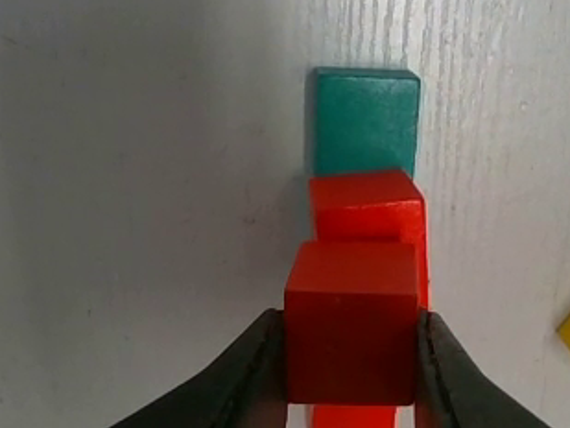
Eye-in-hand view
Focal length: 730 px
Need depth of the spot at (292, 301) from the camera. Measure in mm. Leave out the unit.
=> 136
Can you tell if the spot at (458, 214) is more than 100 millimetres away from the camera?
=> Yes.
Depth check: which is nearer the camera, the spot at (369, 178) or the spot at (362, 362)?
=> spot at (362, 362)
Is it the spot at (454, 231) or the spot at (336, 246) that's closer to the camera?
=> spot at (336, 246)
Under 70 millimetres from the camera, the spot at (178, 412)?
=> No.
